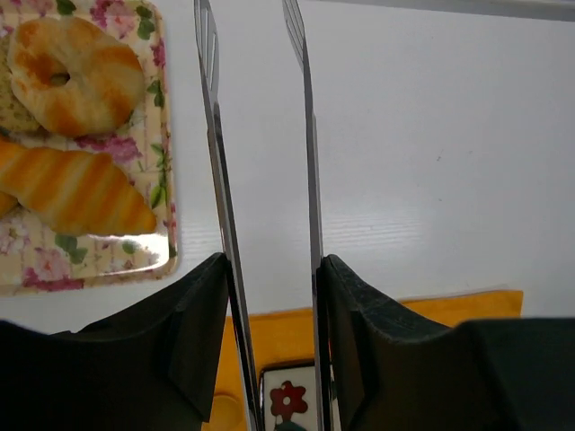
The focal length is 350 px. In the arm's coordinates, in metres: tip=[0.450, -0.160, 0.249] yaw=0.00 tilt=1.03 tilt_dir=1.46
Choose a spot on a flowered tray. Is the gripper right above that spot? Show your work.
Flowered tray: pixel (40, 260)
Spot straight below the gripper: (247, 264)
Offset right in the image ≈ -0.202 m
Offset up in the image ≈ 0.005 m
Image right, in the arm's axes = (cos(yaw), sin(yaw)) = (cos(0.00), sin(0.00)) = (1.000, 0.000)
Image up, in the arm's axes = (-sin(yaw), cos(yaw)) = (0.000, 1.000)
Move = offset right × image right + offset up × image up = -0.202 × (1.000, 0.000) + 0.005 × (0.000, 1.000) = (-0.202, 0.005) m
Target = tip + move = (0.450, -0.160) + (-0.202, 0.005) = (0.248, -0.155) m
Distance to move = √((-0.202)² + 0.005²) = 0.202 m
Lined up (within 0.02 m)? 0.202 ≥ 0.02, so no
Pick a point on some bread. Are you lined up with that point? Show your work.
Bread: pixel (76, 190)
Spot straight below the gripper: (247, 264)
Offset right in the image ≈ -0.151 m
Offset up in the image ≈ 0.063 m
Image right, in the arm's axes = (cos(yaw), sin(yaw)) = (cos(0.00), sin(0.00)) = (1.000, 0.000)
Image up, in the arm's axes = (-sin(yaw), cos(yaw)) = (0.000, 1.000)
Move = offset right × image right + offset up × image up = -0.151 × (1.000, 0.000) + 0.063 × (0.000, 1.000) = (-0.151, 0.063) m
Target = tip + move = (0.450, -0.160) + (-0.151, 0.063) = (0.299, -0.097) m
Distance to move = √((-0.151)² + 0.063²) = 0.164 m
Lined up (within 0.02 m)? 0.164 ≥ 0.02, so no
